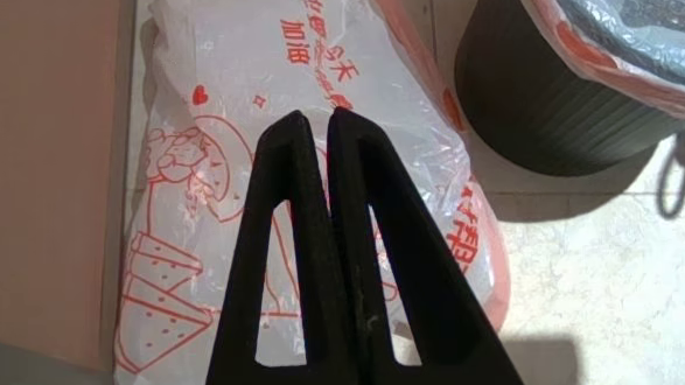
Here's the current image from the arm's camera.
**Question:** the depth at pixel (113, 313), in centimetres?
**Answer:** It's roughly 59.5 centimetres from the lens.

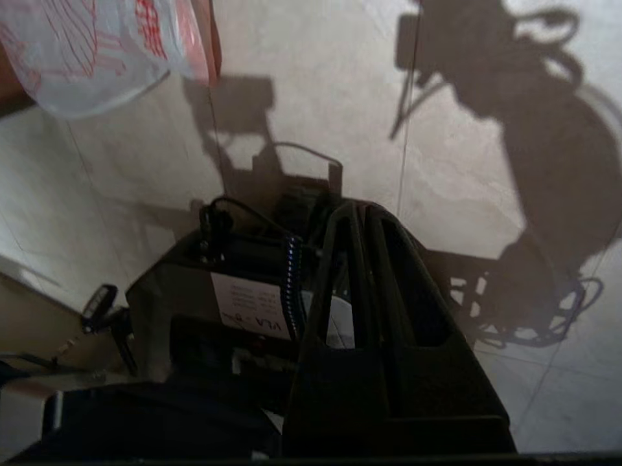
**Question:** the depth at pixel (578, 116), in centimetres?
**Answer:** It's roughly 49.7 centimetres from the lens.

